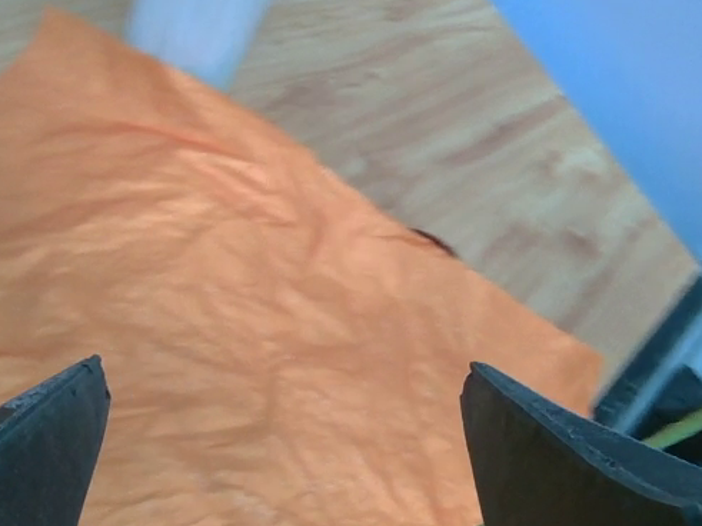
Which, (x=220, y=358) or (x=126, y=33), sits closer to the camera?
(x=220, y=358)

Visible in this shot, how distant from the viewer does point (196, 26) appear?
15.77 inches

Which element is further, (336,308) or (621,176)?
(621,176)

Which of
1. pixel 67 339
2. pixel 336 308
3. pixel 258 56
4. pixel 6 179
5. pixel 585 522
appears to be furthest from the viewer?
pixel 258 56

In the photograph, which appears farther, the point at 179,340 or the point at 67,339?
the point at 179,340

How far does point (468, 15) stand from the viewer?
2.462 feet

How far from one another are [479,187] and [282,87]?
215 mm

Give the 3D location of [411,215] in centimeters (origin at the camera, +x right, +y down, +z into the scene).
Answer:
(5.1, -4.2, 55.8)

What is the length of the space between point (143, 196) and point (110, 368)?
11.8 centimetres

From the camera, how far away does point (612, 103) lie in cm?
80.1

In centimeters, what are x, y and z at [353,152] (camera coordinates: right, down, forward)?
(0.1, -9.7, 55.7)

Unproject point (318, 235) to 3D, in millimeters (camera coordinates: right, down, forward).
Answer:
(-26, -21, 473)

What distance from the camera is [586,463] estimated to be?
9.0 cm

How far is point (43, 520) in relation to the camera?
0.331ft

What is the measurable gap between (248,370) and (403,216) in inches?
8.55

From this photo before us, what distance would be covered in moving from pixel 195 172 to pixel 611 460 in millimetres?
375

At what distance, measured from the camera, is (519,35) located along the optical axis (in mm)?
839

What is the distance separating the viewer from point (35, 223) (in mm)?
376

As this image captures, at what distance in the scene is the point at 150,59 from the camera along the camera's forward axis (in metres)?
0.428

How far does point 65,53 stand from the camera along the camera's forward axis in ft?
1.426

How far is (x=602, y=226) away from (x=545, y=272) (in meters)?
0.127

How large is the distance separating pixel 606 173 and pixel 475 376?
0.674 m

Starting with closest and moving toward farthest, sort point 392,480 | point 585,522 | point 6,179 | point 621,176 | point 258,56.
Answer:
point 585,522 < point 6,179 < point 392,480 < point 258,56 < point 621,176
